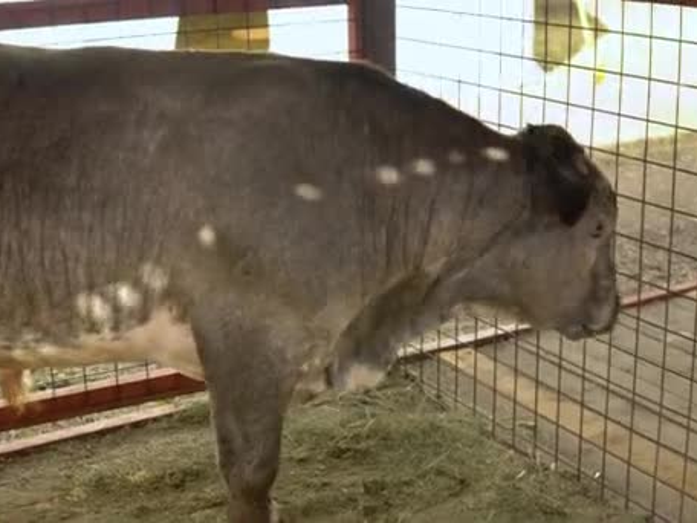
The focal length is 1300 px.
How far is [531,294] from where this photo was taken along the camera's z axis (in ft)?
12.6

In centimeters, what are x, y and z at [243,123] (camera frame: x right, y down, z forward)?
(-27, -36, 336)

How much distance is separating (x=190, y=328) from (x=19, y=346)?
1.56ft

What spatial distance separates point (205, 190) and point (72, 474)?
1748mm

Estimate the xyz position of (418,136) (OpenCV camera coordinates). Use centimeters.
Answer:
(19, -34, 357)

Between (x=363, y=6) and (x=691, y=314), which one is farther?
(x=691, y=314)

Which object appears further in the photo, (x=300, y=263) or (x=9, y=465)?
(x=9, y=465)

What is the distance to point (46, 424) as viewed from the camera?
5051 millimetres

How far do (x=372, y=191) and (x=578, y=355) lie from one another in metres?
2.43

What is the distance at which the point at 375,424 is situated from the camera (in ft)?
16.3

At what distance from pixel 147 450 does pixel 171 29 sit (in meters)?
1.63

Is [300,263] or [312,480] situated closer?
[300,263]

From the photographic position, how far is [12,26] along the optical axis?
4.61 metres

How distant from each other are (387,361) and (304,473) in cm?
98

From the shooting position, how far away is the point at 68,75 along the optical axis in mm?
3389

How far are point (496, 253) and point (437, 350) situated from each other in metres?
1.87

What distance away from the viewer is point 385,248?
11.6 ft

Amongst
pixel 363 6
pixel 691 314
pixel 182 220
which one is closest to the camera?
pixel 182 220

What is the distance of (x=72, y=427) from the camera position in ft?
16.5

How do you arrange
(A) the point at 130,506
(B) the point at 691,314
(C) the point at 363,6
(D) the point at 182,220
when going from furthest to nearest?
(B) the point at 691,314, (C) the point at 363,6, (A) the point at 130,506, (D) the point at 182,220

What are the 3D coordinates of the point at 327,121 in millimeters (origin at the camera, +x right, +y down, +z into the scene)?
(-55, -372, 3445)

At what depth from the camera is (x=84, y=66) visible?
11.2 ft

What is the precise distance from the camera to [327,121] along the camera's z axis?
11.3 ft
